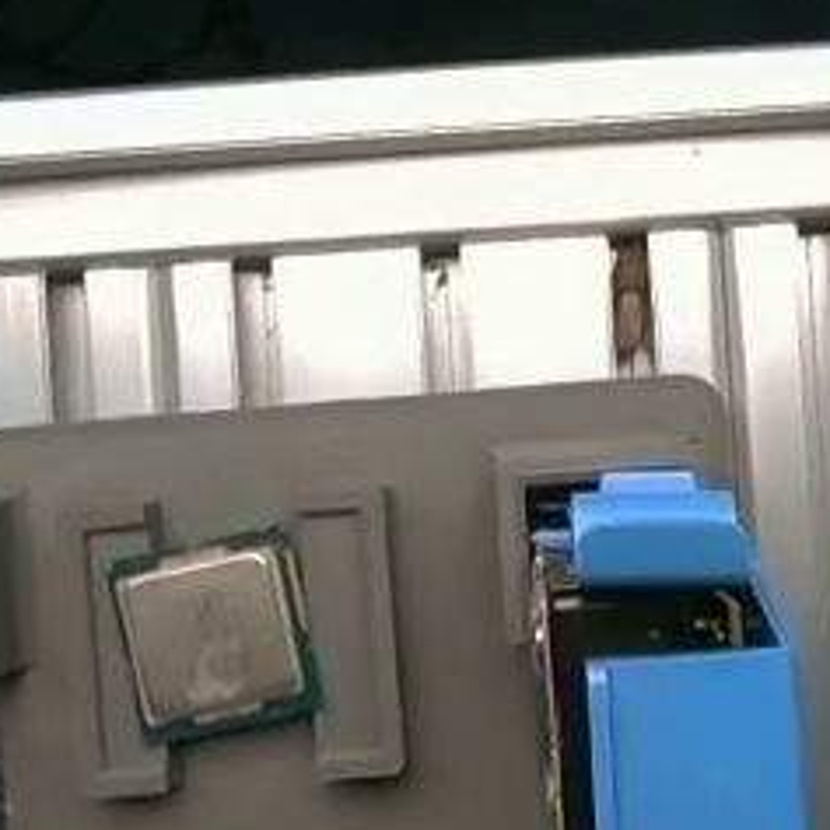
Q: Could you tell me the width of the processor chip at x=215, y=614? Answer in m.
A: 0.036 meters.
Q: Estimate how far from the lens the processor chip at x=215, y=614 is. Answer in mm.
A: 272 millimeters.
